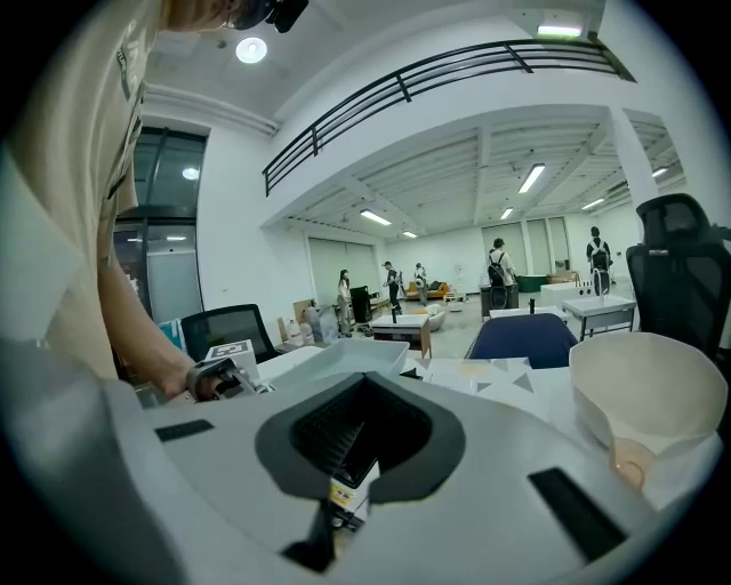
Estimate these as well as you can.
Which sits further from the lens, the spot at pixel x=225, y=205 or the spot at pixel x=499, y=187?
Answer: The spot at pixel x=499, y=187
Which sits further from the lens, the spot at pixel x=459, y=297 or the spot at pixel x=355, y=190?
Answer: The spot at pixel x=459, y=297
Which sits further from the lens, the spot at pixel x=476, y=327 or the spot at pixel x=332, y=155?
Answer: The spot at pixel x=476, y=327
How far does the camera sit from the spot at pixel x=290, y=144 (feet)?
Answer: Roughly 7.8 feet
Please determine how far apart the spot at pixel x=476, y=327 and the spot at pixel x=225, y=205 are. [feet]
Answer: Roughly 17.1 feet
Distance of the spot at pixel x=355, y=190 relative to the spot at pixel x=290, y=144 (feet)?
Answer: Roughly 5.1 feet
